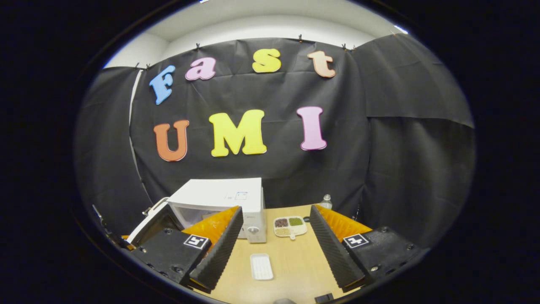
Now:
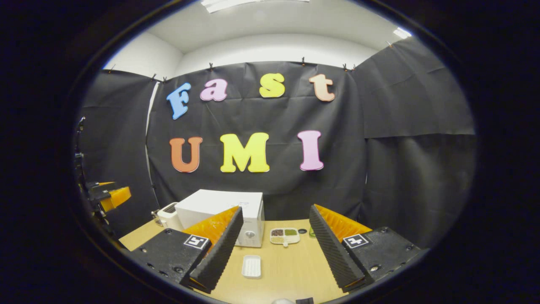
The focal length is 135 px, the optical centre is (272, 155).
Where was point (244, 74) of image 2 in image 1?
[234, 51]
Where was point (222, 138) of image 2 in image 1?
[211, 119]
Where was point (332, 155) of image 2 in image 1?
[334, 133]
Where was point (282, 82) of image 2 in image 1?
[277, 57]
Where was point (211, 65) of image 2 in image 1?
[197, 45]
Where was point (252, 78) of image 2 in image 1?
[243, 54]
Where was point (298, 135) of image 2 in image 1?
[298, 111]
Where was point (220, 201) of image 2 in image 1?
[215, 191]
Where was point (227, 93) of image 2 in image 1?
[216, 71]
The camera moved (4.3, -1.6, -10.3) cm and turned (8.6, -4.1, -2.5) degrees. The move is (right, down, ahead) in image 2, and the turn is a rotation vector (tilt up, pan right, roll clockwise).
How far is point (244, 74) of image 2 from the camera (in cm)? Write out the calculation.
Match in image 1: (234, 51)
Lens distortion: too large to triangulate
Estimated depth: about 88.2 cm
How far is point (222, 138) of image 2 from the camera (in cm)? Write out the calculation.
Match in image 1: (211, 119)
Lens distortion: too large to triangulate
Estimated depth: about 93.6 cm
